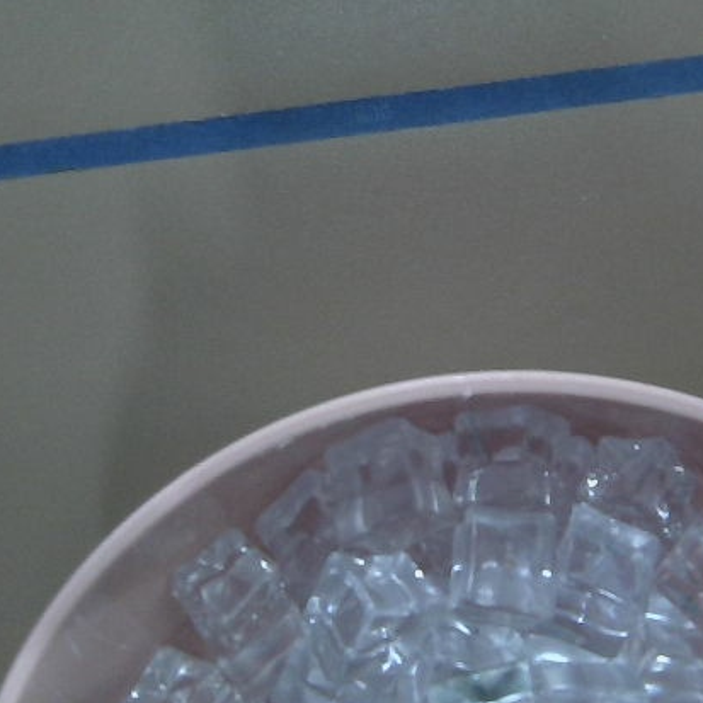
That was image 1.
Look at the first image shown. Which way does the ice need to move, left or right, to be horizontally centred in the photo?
Left
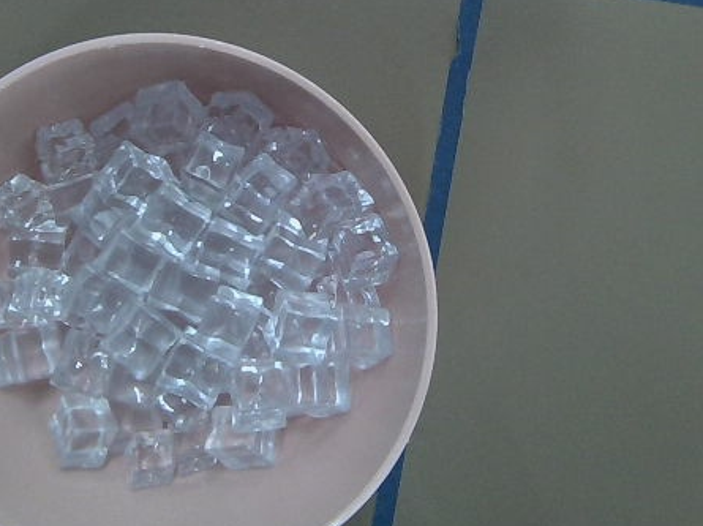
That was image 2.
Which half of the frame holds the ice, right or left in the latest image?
Left
